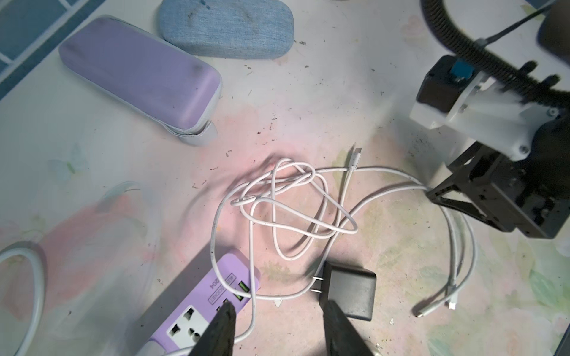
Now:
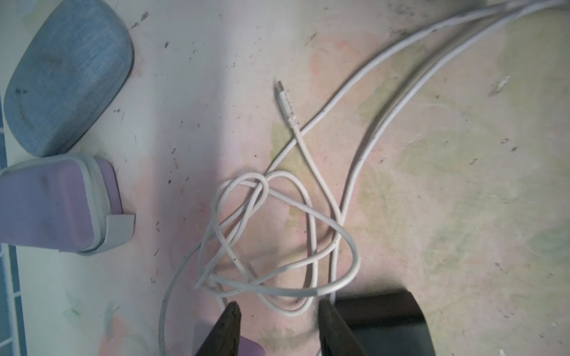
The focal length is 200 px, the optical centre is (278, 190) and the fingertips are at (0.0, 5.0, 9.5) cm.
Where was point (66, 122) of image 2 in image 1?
[220, 46]
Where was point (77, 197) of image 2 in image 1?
[209, 96]
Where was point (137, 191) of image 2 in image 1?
[227, 121]
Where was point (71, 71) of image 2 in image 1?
[254, 31]
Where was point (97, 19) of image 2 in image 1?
[290, 27]
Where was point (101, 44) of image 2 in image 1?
[282, 37]
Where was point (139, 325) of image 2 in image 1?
[151, 215]
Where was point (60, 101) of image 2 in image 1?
[229, 34]
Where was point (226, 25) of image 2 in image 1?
[344, 88]
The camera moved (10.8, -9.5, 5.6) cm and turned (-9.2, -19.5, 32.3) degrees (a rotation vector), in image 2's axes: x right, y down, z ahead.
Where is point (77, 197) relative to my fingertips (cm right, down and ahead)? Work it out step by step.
In image 1: (209, 96)
Lens distortion: small
Corrected for the turn = (209, 96) rotated by (9.2, 19.5, -32.3) degrees = (228, 100)
Parallax in x = 228 - 77 = 151 px
Pixels from centre = 228 - 278 = -50 px
Depth = (focal length * move right - pixels from centre * move ahead) / parallax = (200 * 10.8 - (-50) * 5.6) / 151 = (2160 - (-280)) / 151 = 2440 / 151 = 16.2 cm
Right of the camera = (x - centre x) * depth / focal length = (77 - 278) * 16.2 / 200 = -16.3 cm
Down from the camera = (y - centre y) * depth / focal length = (197 - 190) * 16.2 / 200 = 0.6 cm
Offset = (right, down, depth) - fingertips = (-16.3, 0.6, 16.2) - (0.0, 5.0, 9.5) = (-16.3, -4.4, 6.7) cm
Would closing now pinch that exact spot? no
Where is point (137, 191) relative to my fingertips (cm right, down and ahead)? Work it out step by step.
In image 1: (227, 121)
Lens distortion: small
Corrected for the turn = (227, 121) rotated by (9.2, 19.5, -32.3) degrees = (254, 110)
Parallax in x = 254 - 137 = 117 px
Pixels from centre = 254 - 278 = -24 px
Depth = (focal length * move right - pixels from centre * move ahead) / parallax = (200 * 10.8 - (-24) * 5.6) / 117 = (2160 - (-134.4)) / 117 = 2294.4 / 117 = 19.6 cm
Right of the camera = (x - centre x) * depth / focal length = (137 - 278) * 19.6 / 200 = -13.8 cm
Down from the camera = (y - centre y) * depth / focal length = (191 - 190) * 19.6 / 200 = 0.1 cm
Offset = (right, down, depth) - fingertips = (-13.8, 0.1, 19.6) - (0.0, 5.0, 9.5) = (-13.8, -4.9, 10.1) cm
Would closing now pinch that exact spot? no
